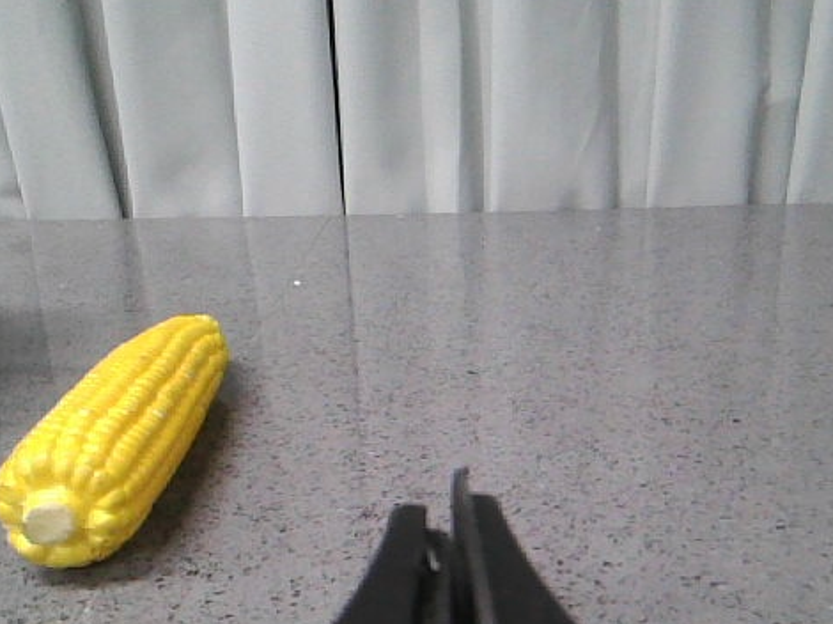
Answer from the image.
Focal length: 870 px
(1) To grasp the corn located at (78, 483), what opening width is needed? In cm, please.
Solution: 5.0 cm
